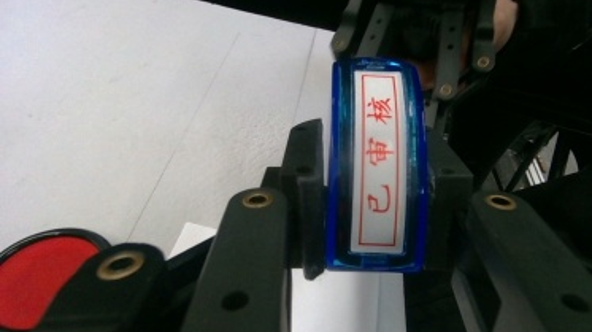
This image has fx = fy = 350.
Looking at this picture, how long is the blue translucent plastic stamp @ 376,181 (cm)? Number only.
5.6
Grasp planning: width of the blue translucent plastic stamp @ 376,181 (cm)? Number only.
2.4
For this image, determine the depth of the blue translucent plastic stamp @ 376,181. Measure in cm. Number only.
8.5
